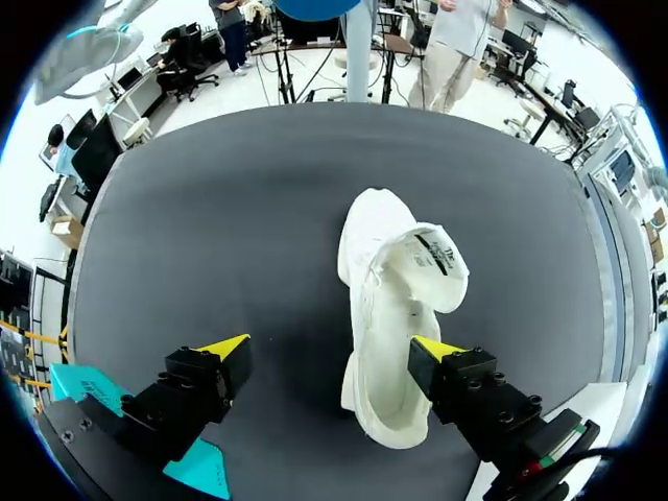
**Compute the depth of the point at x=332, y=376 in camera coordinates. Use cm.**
23.9

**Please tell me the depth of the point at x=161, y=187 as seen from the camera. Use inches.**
14.1

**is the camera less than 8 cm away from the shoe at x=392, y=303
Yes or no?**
No.

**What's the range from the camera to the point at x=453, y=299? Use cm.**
12.8

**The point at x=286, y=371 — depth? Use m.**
0.243

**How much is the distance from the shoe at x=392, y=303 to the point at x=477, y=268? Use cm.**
19.6

